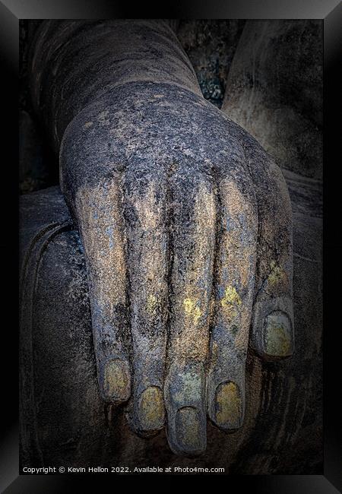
**Question:** Teleop here, how wide is the stone hand sculpture so I can set the jaws, in metres? No need to be exact.
**Answer:** 0.3

**Question:** Need depth of the stone hand sculpture from the camera. I need it in metres. No need to be exact.
**Answer:** 1.4

**Question:** Quick question, how long is the stone hand sculpture, in metres? No need to be exact.
**Answer:** 0.7

